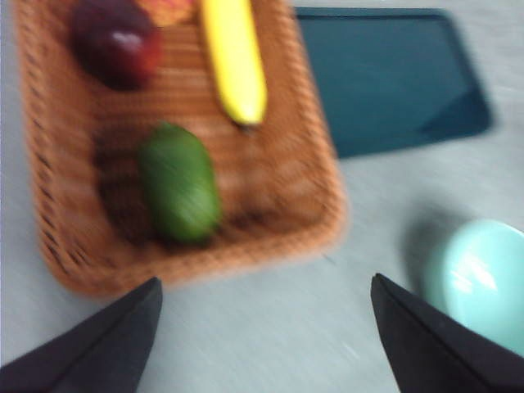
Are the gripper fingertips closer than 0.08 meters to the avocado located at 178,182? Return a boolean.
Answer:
false
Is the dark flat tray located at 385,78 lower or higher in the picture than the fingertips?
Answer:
higher
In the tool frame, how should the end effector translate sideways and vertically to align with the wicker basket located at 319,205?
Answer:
right 0.038 meters, down 0.033 meters
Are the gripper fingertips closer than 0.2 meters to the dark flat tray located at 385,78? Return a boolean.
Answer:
false
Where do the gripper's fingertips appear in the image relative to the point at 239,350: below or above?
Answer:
above
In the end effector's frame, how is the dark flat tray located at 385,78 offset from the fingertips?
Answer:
right 0.124 meters, up 0.050 meters, forward 0.312 meters
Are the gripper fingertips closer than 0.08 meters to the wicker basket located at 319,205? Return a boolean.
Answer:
false
